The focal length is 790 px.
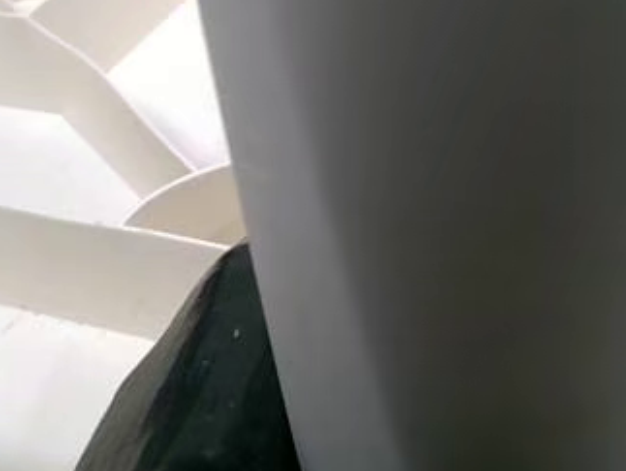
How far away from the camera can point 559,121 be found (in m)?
0.04

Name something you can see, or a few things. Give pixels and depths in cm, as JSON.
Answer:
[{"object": "leg", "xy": [574, 119], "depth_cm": 4.4}]

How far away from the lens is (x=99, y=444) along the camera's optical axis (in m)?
0.06

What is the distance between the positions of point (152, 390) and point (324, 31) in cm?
3.3

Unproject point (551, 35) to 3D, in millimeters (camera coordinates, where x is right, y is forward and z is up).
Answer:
(13, 41, 11)

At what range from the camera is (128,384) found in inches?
2.74

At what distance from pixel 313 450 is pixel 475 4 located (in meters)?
0.04

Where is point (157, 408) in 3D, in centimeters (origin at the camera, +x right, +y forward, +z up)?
(-1.1, 6.3, -1.3)

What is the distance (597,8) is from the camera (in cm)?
4.0

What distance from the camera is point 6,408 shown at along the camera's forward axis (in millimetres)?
151

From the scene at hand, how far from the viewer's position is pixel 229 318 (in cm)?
6.8

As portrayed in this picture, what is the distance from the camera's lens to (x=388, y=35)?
4.4 centimetres

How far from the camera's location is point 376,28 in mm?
45
